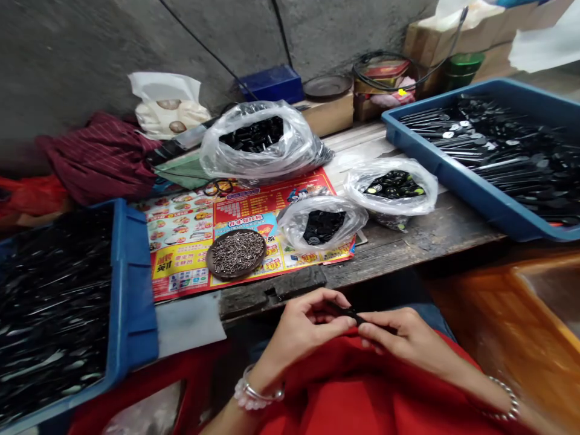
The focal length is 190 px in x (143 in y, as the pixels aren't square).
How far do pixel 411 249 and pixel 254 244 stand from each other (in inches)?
11.08

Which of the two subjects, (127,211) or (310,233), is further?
(127,211)

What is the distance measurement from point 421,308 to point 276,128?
537 mm

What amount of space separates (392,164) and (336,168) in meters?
0.154

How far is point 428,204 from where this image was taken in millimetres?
276

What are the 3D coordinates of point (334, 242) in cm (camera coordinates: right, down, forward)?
(7.6, 5.7, 31.3)

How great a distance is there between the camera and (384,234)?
328mm

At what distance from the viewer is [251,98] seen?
411 millimetres

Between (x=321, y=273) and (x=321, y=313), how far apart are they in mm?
73

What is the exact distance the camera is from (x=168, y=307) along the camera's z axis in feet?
1.224

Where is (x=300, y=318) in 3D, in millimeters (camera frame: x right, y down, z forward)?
(13, 162, 232)

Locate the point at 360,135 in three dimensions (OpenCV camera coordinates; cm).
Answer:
(18.5, -28.8, 47.9)

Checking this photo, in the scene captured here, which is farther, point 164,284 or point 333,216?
point 164,284

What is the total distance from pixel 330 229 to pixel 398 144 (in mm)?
313

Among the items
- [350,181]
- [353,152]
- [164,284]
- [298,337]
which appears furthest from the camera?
[353,152]

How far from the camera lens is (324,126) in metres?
0.472

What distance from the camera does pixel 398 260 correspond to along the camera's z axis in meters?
0.296

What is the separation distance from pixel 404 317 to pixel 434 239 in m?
0.176

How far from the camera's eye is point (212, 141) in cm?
36.1

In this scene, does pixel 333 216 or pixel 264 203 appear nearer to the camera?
pixel 333 216

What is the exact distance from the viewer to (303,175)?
46.1 cm

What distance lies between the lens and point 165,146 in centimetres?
43.9

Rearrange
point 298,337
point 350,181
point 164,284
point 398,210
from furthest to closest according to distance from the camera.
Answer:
point 164,284
point 350,181
point 398,210
point 298,337
